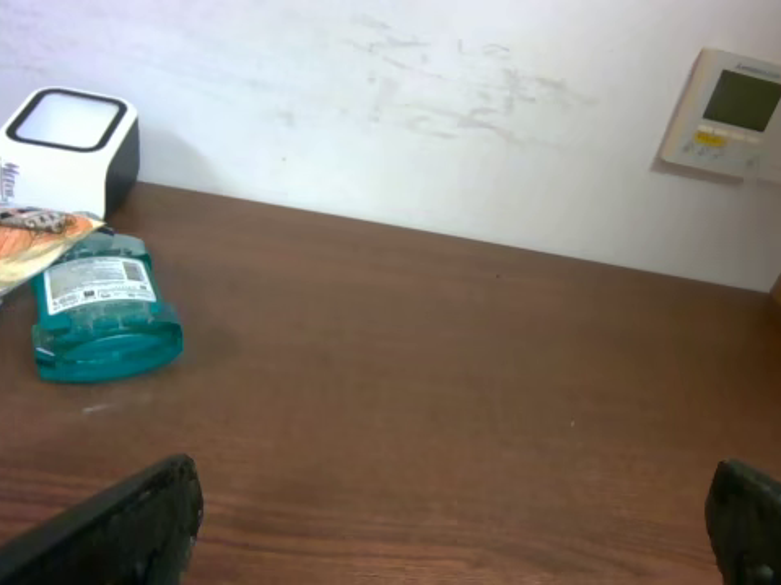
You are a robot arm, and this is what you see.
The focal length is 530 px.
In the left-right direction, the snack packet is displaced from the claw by 0.271 metres to the left.
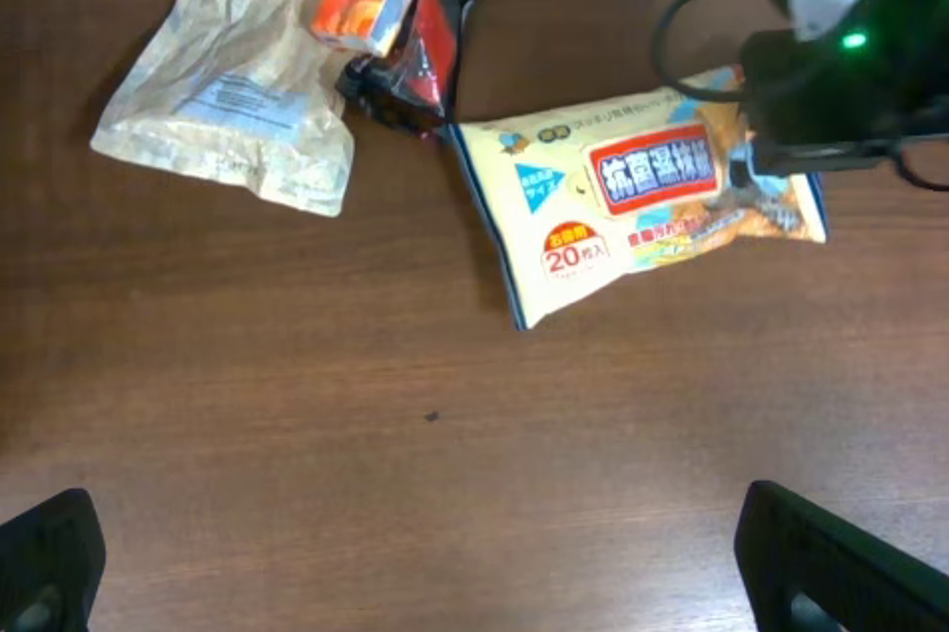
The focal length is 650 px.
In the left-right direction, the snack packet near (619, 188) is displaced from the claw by 0.118 metres to the right.
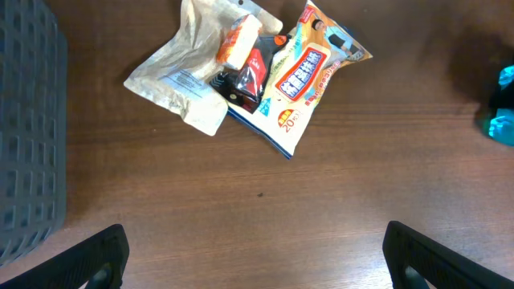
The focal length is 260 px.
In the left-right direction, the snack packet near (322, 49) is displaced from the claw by 0.095 metres to the right.
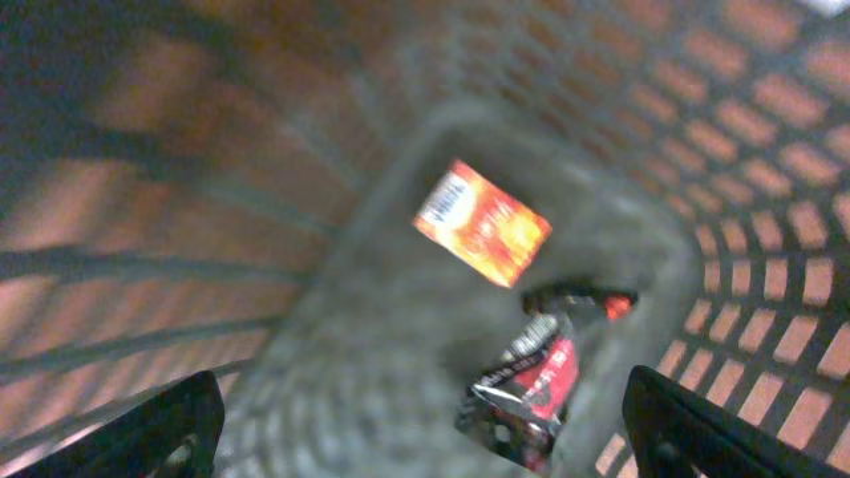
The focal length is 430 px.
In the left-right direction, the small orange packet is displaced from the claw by 0.033 metres to the right.
